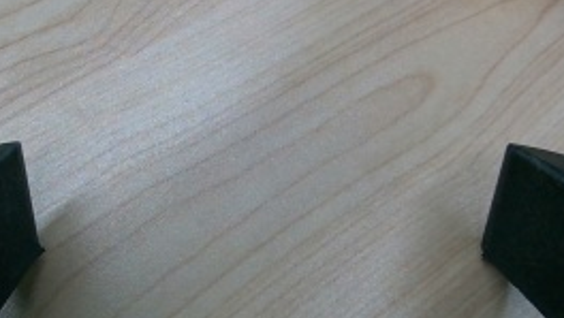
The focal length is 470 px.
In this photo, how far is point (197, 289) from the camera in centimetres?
9.0

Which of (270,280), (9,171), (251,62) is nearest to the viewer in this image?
(9,171)

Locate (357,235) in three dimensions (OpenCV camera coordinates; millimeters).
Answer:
(16, 16, 98)

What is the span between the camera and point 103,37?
11.1 cm

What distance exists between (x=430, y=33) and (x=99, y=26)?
0.272ft

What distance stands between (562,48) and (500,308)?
70mm

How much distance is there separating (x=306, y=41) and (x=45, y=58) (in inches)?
2.50

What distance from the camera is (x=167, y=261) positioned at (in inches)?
3.59

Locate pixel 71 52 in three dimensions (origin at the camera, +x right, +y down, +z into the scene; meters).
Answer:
(-0.051, -0.026, 0.109)

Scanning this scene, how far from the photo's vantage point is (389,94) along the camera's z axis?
11.3 centimetres

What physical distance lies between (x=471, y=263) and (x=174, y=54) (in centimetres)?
8.1

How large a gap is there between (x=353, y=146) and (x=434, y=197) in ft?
0.07

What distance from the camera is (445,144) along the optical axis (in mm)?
110

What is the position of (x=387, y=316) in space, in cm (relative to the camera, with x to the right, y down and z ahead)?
(2.0, 3.1, 9.2)

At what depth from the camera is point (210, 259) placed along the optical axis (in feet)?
0.30

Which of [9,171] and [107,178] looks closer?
[9,171]

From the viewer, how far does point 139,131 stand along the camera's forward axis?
10.2cm

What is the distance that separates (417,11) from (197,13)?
2.22 inches

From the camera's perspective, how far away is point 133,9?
0.12m

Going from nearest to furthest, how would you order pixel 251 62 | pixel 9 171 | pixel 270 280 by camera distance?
pixel 9 171 → pixel 270 280 → pixel 251 62

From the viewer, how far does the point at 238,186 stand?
0.327 feet

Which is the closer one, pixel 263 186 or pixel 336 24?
pixel 263 186
